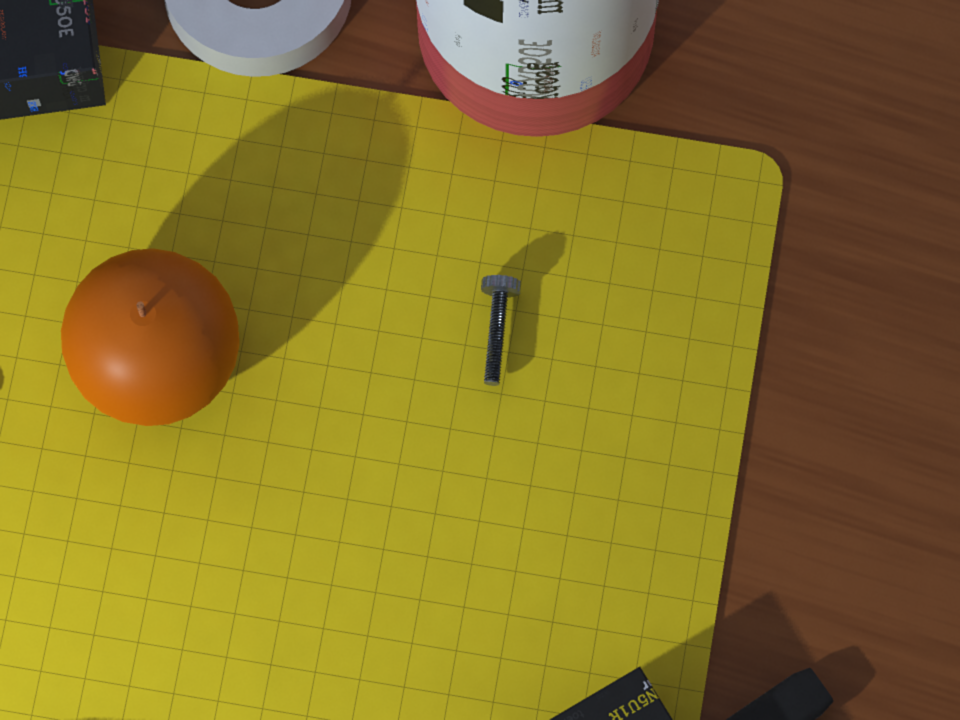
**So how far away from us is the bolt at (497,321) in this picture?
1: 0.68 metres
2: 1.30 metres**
2

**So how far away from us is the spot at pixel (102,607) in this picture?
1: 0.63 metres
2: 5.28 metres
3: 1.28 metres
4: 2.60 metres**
3

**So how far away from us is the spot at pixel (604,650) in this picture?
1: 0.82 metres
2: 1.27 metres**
2

